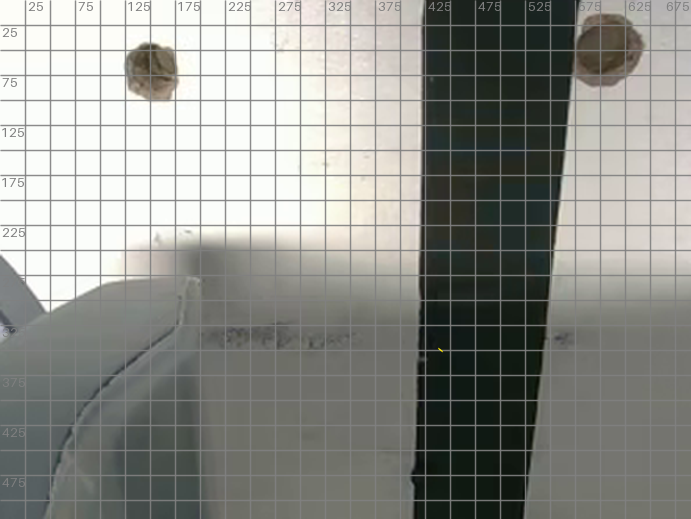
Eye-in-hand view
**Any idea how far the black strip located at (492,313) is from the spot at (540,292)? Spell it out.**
eight millimetres

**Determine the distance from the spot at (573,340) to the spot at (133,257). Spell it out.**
seventy-four millimetres

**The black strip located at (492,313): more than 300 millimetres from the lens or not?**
nope

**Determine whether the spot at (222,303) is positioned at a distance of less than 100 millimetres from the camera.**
nope

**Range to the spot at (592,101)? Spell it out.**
one hundred thirty-six millimetres

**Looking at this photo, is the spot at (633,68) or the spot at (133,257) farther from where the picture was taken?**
the spot at (133,257)

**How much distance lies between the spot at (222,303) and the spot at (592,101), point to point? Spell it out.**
sixty-six millimetres

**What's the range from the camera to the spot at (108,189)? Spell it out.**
one hundred fifty-one millimetres

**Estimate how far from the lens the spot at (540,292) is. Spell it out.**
one hundred fifty-one millimetres

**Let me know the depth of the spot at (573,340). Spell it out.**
one hundred fifty-four millimetres

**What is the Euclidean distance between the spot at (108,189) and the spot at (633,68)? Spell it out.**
eighty-one millimetres

